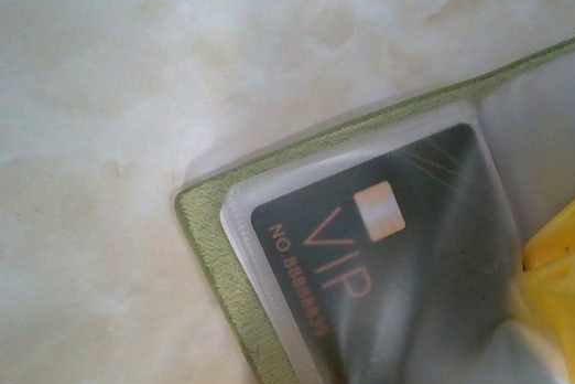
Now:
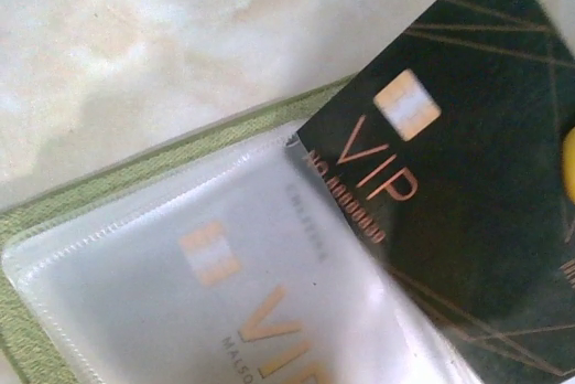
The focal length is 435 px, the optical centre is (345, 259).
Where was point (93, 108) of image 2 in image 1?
[316, 85]
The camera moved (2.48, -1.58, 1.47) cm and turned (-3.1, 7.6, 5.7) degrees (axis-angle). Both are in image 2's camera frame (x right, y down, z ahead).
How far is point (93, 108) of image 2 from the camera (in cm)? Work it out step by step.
Same point in image 1: (316, 85)
Lens distortion: small
With the camera's turn undone = (316, 85) rotated by (3.1, -7.6, -5.7) degrees = (237, 60)
Parallax in x = 237 − 93 = 144 px
Pixels from centre = 237 − 345 = -108 px
Depth = (focal length × move right − pixels from centre × move ahead) ÷ parallax = (435 × 2.48 − (-108) × 1.47) ÷ 144 = (1078.8 − (-158.76)) ÷ 144 = 1237.56 ÷ 144 = 8.6 cm
